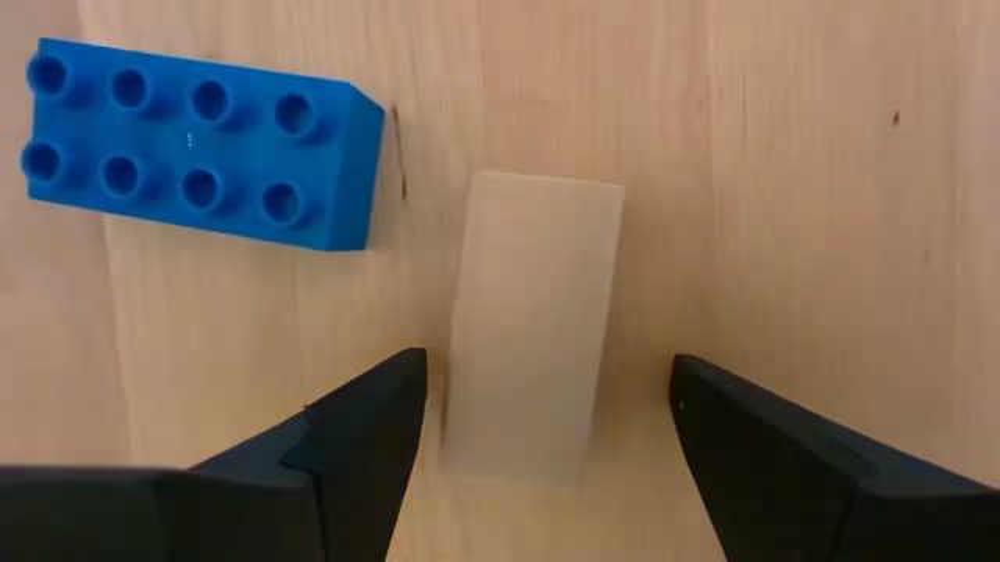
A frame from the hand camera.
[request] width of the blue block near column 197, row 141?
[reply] I'd estimate 30 mm.
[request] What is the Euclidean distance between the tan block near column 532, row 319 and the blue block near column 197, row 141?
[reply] My estimate is 71 mm.
